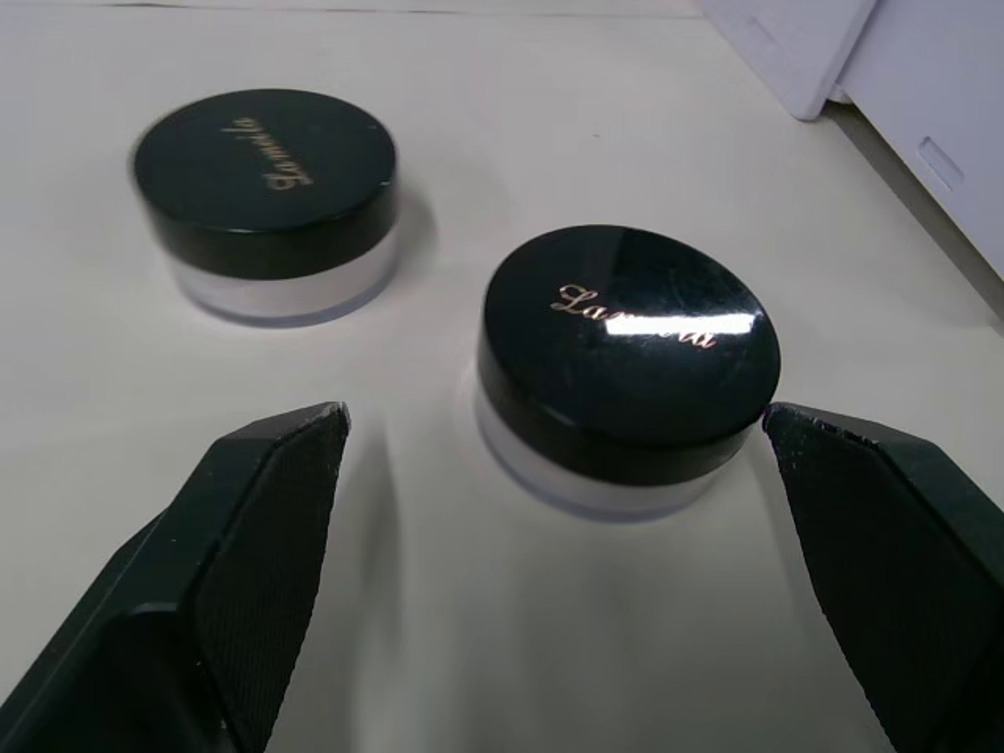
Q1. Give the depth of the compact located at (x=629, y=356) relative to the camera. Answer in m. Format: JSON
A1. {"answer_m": 0.103}

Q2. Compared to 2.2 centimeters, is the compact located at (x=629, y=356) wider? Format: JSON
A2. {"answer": true}

